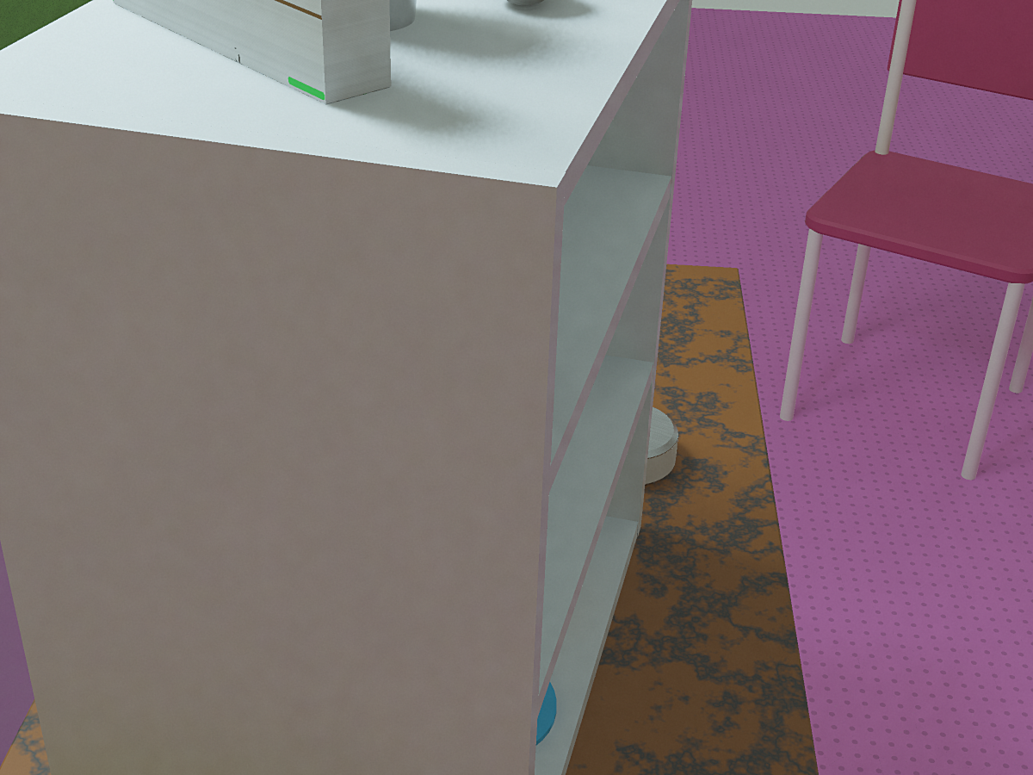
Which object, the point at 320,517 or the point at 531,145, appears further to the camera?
the point at 320,517

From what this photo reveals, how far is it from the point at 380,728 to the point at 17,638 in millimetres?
1143

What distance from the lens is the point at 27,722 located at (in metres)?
0.891

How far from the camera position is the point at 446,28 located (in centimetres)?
69.9

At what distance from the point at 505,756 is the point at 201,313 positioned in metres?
0.278

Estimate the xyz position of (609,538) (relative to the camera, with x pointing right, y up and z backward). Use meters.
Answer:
(0.071, -0.115, -1.047)

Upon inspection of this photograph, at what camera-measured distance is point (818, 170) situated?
13.013 feet

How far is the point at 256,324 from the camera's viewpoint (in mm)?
605

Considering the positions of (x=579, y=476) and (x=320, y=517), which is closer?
(x=320, y=517)

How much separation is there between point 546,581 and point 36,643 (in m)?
0.284

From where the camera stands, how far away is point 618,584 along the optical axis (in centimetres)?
100.2

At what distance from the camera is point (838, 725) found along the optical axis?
211.5 cm

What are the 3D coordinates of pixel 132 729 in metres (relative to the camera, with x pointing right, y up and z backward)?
(-0.216, -0.193, -0.772)

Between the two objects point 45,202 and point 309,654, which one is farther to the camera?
point 309,654

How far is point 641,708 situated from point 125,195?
1.677 ft

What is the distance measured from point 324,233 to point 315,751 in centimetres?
31.3

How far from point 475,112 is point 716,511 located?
58.0 cm

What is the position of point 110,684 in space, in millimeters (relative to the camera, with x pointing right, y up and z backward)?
(-224, -164, -757)

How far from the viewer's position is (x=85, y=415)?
2.161 ft

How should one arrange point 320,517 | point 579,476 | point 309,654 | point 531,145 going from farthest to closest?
point 579,476 > point 309,654 > point 320,517 > point 531,145

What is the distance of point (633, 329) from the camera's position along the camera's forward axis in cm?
97.9

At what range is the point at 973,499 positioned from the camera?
8.618 ft

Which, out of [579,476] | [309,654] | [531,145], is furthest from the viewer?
[579,476]
